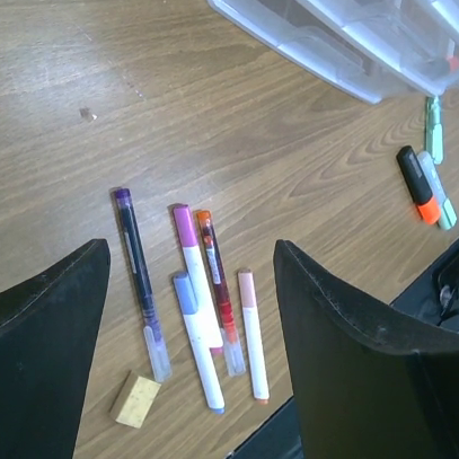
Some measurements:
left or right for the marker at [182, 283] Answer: Left.
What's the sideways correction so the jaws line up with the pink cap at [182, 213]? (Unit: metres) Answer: 0.013 m left.
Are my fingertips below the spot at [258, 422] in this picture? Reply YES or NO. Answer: NO.
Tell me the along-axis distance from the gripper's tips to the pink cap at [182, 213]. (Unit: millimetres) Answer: Approx. 114 mm.
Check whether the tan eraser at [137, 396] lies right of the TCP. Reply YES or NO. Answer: NO.
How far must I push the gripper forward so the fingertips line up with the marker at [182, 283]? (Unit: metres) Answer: Approx. 0.077 m.
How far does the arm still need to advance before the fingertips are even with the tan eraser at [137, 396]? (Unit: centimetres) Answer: Approx. 0.6 cm.
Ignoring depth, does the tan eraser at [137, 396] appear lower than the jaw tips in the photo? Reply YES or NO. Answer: YES.
